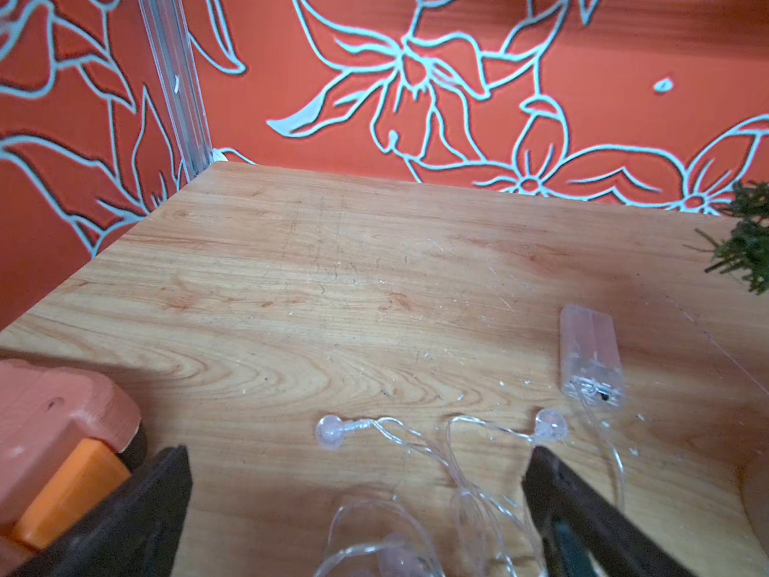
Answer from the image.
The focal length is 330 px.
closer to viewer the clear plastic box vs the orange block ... the orange block
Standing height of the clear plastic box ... 0.7 inches
